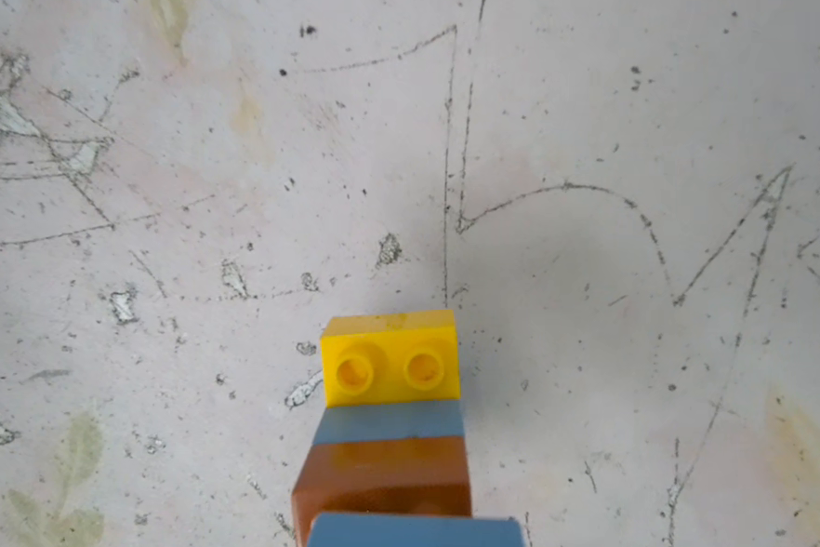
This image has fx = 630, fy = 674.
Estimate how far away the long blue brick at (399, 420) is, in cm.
13.6
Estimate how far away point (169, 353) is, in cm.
20.7
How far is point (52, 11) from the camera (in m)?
0.190
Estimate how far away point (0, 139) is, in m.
0.197
